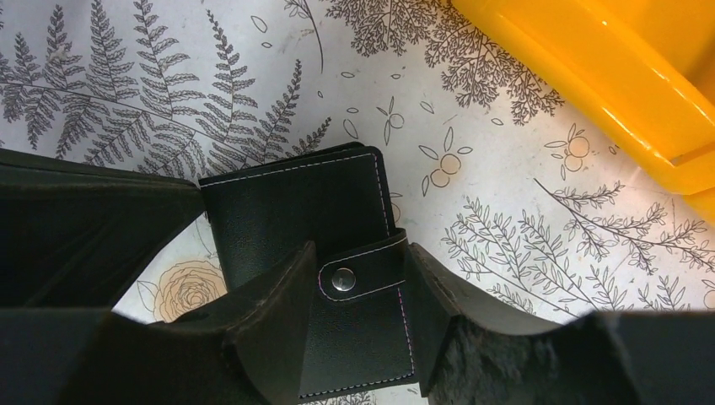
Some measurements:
Query: Which lateral side of the fingertips, as seen in the photo, is the card holder at column 314, row 197 on?
Result: left
Query: what move in the camera's directions, left/right, up/down and forward/back, gets the yellow bin at column 621, row 52 to where the card holder at column 314, row 197 is?
Result: 4.2 in left, 1.9 in down, 1.2 in forward
